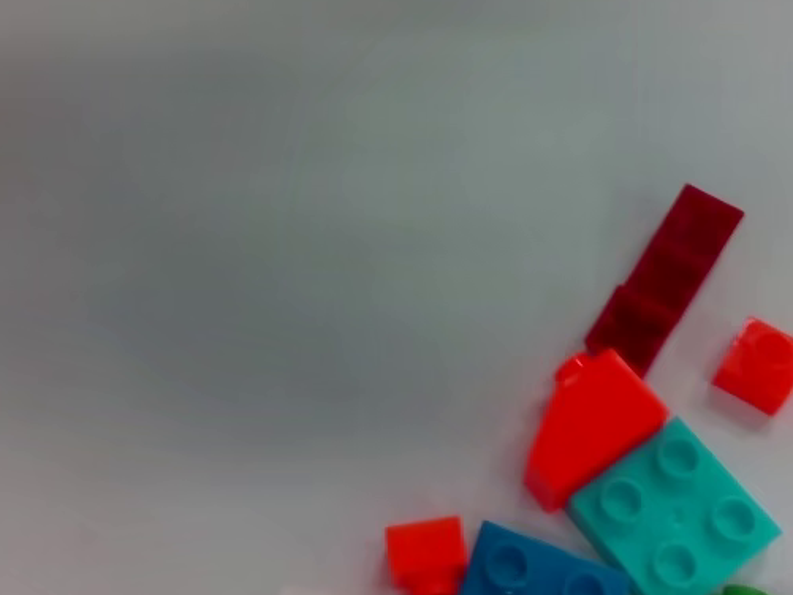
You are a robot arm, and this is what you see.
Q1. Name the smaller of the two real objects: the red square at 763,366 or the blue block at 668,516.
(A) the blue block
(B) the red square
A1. (B) the red square

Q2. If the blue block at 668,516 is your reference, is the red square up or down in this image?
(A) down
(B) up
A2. (B) up

